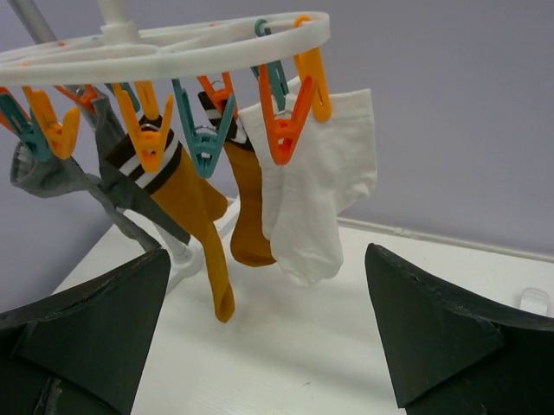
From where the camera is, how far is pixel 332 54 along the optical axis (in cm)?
45.4

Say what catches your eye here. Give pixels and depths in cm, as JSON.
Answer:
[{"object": "white sock", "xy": [316, 199], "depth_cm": 31.7}]

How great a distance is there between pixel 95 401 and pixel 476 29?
1.481 feet

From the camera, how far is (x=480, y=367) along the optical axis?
0.065m

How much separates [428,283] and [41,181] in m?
0.326

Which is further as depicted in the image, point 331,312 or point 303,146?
point 331,312

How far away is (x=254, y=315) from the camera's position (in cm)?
54.3

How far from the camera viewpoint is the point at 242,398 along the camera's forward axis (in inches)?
18.02

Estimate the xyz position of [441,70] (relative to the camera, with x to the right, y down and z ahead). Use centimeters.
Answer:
(19.5, -16.8, 40.8)

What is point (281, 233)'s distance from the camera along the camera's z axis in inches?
14.11

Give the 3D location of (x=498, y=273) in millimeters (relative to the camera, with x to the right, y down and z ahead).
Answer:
(333, 97, 514)

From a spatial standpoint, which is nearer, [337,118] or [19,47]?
[337,118]

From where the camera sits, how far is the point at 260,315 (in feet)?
1.776

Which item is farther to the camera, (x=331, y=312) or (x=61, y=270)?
(x=61, y=270)

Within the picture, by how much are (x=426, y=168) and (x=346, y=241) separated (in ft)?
0.614

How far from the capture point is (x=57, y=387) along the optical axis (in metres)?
0.075

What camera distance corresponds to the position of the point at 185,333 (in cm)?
54.2

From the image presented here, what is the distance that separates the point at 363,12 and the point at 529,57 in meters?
0.186
